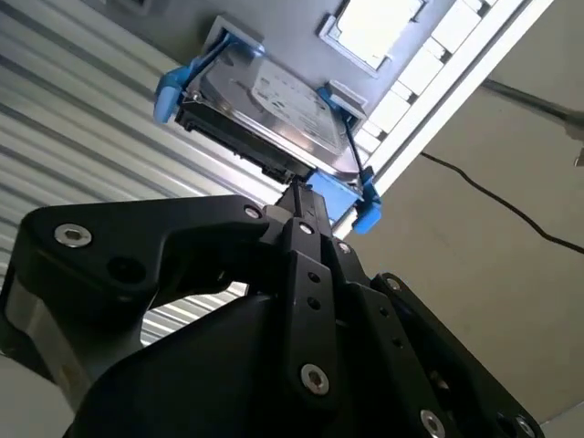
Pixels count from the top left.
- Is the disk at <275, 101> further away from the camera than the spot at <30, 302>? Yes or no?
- Yes.
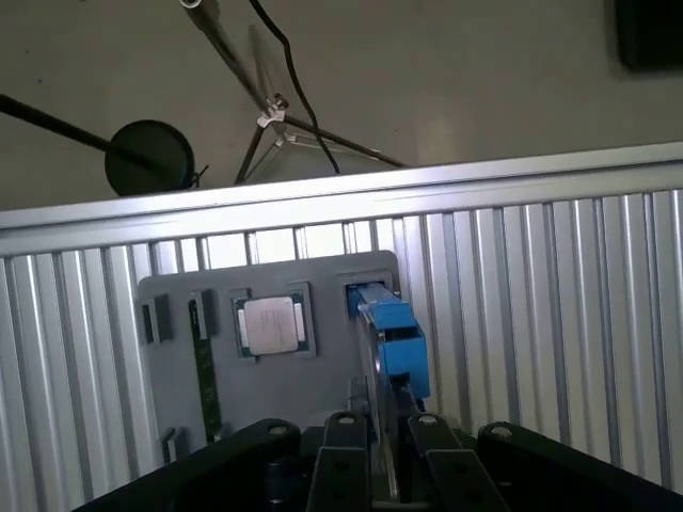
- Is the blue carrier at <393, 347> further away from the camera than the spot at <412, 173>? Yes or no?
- No.
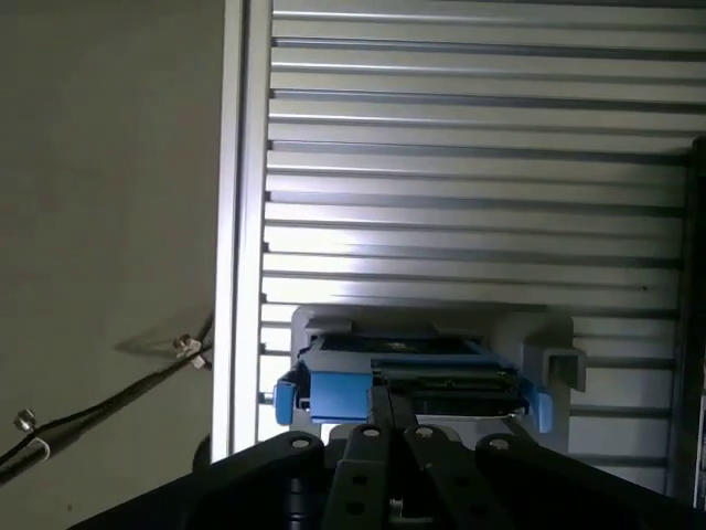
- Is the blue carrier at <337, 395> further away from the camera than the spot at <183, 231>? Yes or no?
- No.
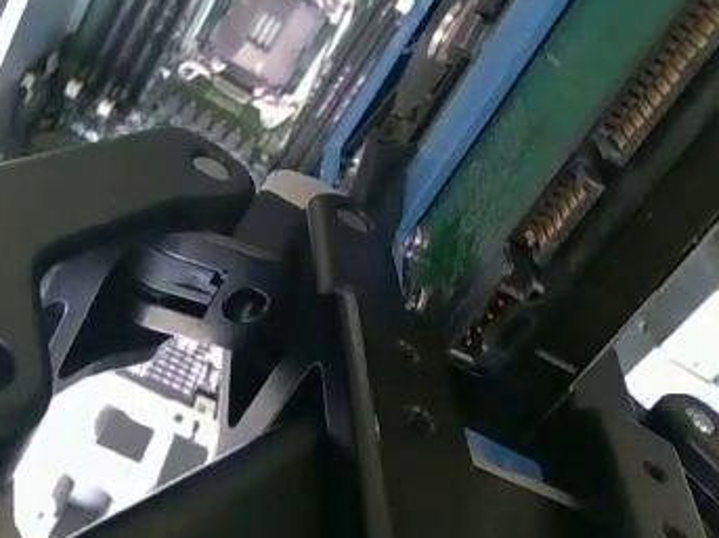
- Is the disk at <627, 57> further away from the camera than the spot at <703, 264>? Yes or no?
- No.
